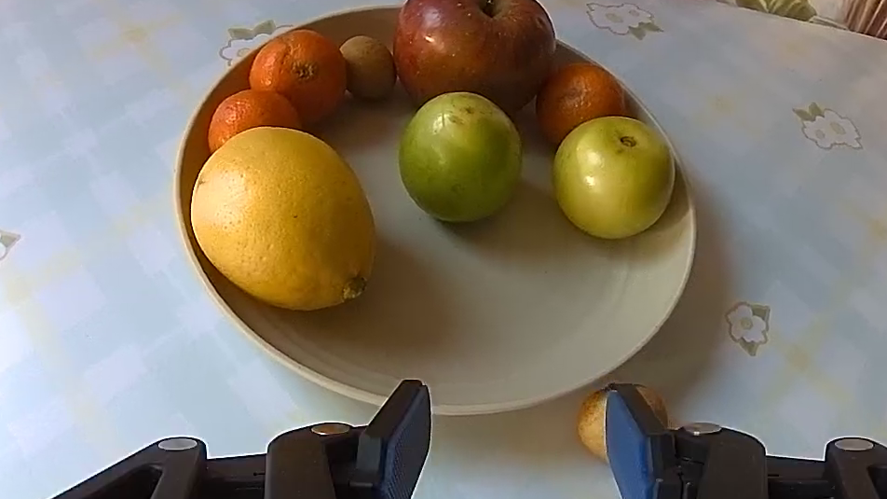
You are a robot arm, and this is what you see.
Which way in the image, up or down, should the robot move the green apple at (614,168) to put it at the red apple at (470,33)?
Up
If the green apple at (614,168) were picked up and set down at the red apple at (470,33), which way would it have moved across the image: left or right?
Left
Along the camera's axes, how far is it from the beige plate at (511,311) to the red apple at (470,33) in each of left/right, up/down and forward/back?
Left 16 mm; up 104 mm; forward 12 mm
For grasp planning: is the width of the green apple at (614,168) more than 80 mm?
No
